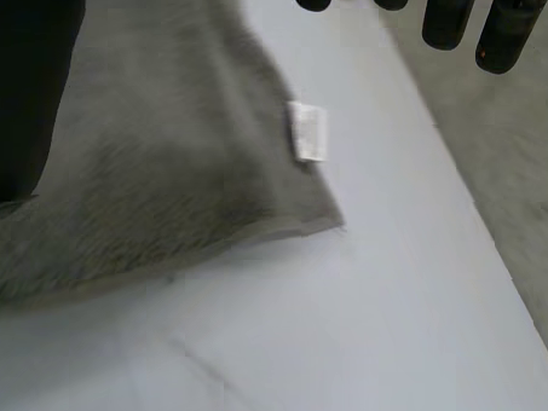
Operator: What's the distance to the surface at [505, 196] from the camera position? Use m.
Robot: Around 0.615m.
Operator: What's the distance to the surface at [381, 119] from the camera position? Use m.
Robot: Around 0.527m.
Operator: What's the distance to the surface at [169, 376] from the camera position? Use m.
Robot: Around 0.223m.
